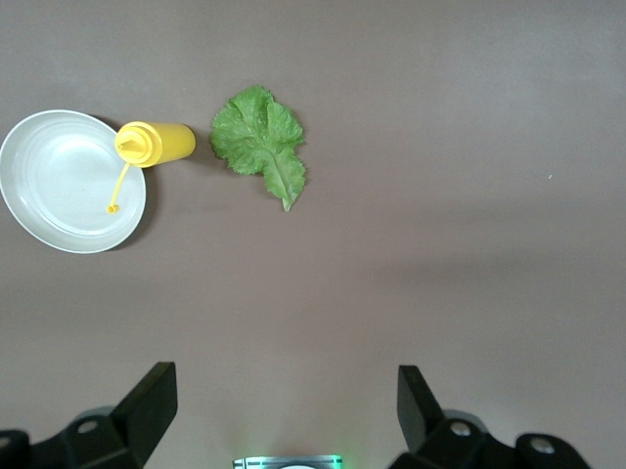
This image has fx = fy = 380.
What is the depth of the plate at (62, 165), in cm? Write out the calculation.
Physical size: about 19.9 cm
Opposite edges: (26, 118), (113, 246)
Size in pixels = sqrt((113 - 26)^2 + (246 - 118)^2) = 155 px
Depth = focal length * physical size / size in pixels = 380 * 19.9 / 155 = 48.8 cm
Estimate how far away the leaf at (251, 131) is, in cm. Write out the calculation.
Physical size: about 14.1 cm
Opposite edges: (223, 108), (304, 174)
Size in pixels = sqrt((304 - 223)^2 + (174 - 108)^2) = 104 px
Depth = focal length * physical size / size in pixels = 380 * 14.1 / 104 = 51.5 cm
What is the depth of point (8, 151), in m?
0.506
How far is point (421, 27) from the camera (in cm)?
49.2
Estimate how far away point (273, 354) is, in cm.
62.1
